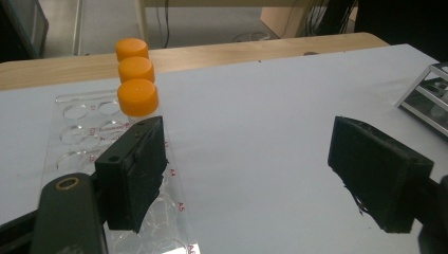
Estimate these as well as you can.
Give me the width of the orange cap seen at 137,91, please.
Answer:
Roughly 20 mm.
